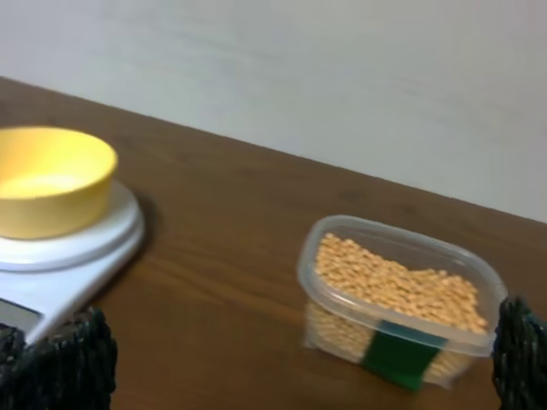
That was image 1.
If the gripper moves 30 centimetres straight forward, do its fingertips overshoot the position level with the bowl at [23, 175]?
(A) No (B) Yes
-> B
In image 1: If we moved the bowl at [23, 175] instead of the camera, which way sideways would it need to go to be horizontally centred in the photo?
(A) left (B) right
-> B
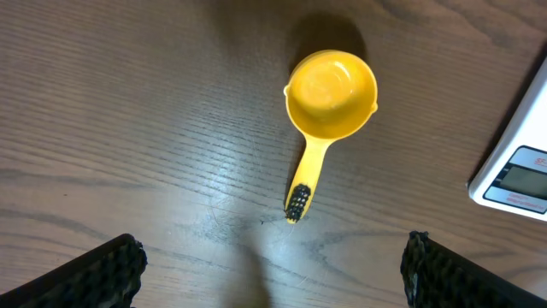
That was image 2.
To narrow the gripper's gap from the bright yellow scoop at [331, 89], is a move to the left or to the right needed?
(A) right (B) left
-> A
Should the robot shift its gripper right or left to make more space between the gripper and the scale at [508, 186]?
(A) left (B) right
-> A
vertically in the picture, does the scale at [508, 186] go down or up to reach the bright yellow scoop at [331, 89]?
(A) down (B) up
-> B
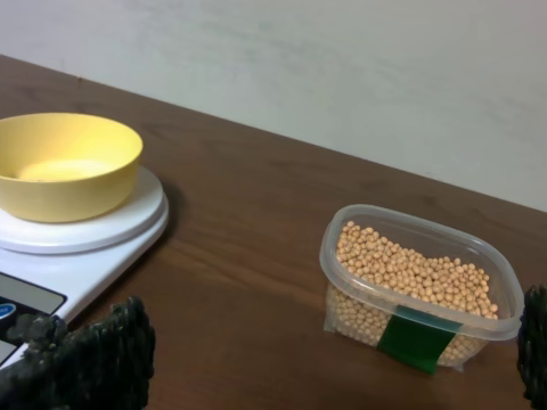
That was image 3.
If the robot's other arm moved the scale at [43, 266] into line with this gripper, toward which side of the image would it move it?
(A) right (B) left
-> A
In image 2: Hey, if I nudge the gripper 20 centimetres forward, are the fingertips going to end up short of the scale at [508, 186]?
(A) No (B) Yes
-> A
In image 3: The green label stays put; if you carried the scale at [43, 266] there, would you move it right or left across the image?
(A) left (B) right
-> B
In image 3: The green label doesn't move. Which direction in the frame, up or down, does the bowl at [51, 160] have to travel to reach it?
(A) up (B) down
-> B
